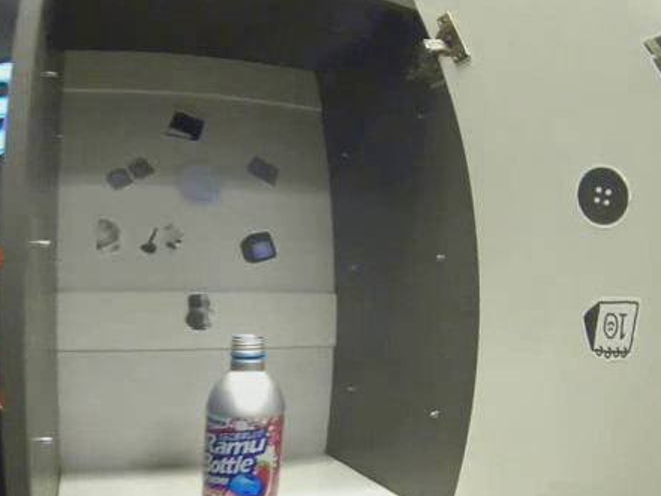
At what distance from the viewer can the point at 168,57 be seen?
0.612 meters

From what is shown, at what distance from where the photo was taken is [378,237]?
576mm

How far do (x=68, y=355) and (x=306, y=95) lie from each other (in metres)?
0.532

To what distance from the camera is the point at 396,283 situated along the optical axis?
1.773 feet

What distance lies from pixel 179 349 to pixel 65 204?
0.244 meters

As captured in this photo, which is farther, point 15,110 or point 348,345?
point 348,345

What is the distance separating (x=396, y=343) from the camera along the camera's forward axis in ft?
1.741

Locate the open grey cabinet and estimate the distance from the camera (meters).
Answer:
[29,382], 0.231 meters

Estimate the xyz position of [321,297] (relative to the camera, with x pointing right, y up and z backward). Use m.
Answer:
(-0.012, -0.073, -0.644)

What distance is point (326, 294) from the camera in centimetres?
64.9

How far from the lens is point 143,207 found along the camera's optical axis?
561 mm

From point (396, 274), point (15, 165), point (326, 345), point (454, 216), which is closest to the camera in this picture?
point (15, 165)

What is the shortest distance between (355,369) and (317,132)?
37.4 cm

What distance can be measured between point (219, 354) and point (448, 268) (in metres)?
0.298

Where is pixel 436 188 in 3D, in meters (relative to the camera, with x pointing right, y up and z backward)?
(0.112, 0.070, -0.483)

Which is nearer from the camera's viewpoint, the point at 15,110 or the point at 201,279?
the point at 15,110

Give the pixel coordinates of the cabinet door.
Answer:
[633, 276]

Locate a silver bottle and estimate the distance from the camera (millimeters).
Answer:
(242, 442), 333 millimeters

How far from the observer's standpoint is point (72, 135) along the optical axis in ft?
1.742

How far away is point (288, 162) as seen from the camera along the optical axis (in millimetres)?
668
